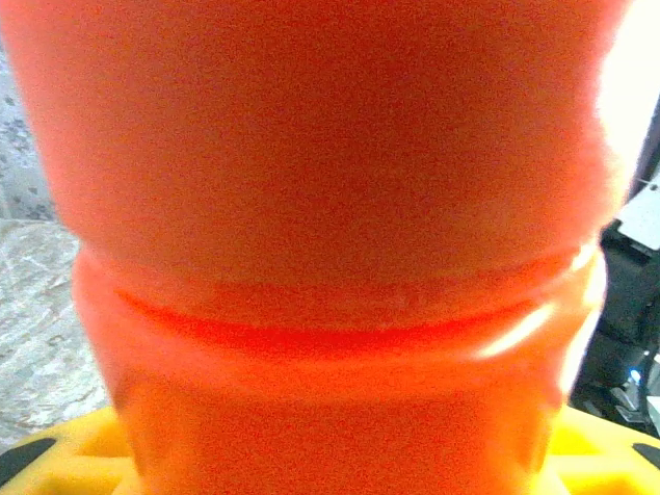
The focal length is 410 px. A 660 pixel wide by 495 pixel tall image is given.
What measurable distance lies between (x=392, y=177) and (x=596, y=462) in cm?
5.5

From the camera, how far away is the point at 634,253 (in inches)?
12.74

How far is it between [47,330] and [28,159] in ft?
1.133

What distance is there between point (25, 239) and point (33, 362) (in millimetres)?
242

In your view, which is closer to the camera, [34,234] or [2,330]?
[2,330]

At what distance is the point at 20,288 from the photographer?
43.5 cm

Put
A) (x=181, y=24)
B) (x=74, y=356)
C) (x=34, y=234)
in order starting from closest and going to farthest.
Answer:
1. (x=181, y=24)
2. (x=74, y=356)
3. (x=34, y=234)

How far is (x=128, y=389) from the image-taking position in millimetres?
55

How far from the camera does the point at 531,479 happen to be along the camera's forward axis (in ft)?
0.197

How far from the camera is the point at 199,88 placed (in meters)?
0.041

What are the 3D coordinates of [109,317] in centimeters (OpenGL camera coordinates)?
(-3.0, -1.0, -5.5)

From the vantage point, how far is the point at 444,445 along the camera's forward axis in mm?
53

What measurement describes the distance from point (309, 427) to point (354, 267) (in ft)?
0.068

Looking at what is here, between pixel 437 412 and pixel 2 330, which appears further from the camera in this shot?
pixel 2 330

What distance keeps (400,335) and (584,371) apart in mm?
410

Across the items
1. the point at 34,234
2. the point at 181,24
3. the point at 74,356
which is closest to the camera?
the point at 181,24

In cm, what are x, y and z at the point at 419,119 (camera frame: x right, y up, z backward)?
(0.9, 1.3, -4.2)

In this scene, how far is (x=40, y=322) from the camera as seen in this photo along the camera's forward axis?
394 millimetres

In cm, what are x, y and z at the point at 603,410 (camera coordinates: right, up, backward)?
(24.1, -14.4, -35.3)

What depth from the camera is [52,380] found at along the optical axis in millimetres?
337

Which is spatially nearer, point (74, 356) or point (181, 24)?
point (181, 24)

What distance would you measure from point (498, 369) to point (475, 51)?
3.7 cm

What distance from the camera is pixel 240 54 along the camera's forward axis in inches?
1.55
